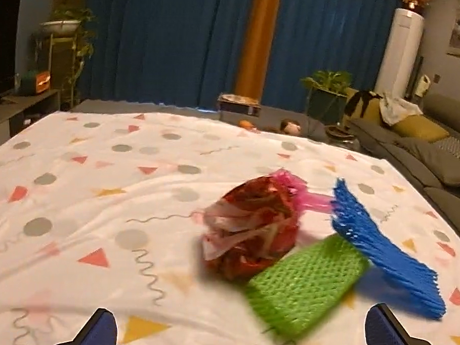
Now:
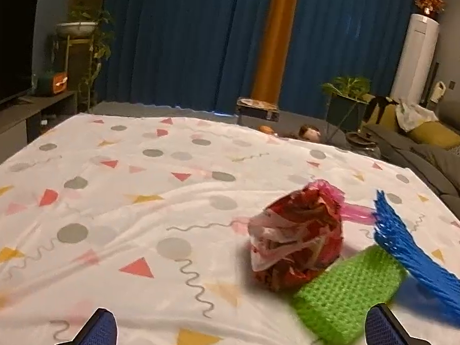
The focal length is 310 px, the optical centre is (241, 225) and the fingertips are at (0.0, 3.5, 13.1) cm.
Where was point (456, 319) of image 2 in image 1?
[425, 310]
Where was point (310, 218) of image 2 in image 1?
[262, 206]
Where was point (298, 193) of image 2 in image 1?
[251, 181]
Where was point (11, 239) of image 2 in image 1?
out of view
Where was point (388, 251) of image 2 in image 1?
[347, 239]
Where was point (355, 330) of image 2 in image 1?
[307, 319]
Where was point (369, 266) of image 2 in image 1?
[326, 254]
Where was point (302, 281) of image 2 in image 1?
[254, 270]
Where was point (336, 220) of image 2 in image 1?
[290, 208]
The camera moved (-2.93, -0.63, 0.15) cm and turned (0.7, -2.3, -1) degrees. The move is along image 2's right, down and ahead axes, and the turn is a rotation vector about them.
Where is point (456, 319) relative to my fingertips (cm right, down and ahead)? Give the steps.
Same point in image 1: (425, 310)
Lens distortion: too large to triangulate
Depth by eye ≈ 25.3 cm
Right of the camera ≈ 22.4 cm
Down from the camera ≈ 9.8 cm
From the fingertips = (right, down, depth) - fingertips = (22.4, 9.8, 25.3) - (0.0, 3.5, 13.1) = (22.4, 6.3, 12.2) cm
Between the fingers? no
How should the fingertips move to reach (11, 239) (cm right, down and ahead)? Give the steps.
Same point in image 1: out of view, so can't triangulate
Depth by eye ≈ 23.4 cm
Right of the camera ≈ -21.9 cm
Down from the camera ≈ 1.3 cm
From the fingertips = (right, down, depth) - fingertips = (-21.9, 1.3, 23.4) - (0.0, 3.5, 13.1) = (-21.9, -2.2, 10.3) cm
Between the fingers? no
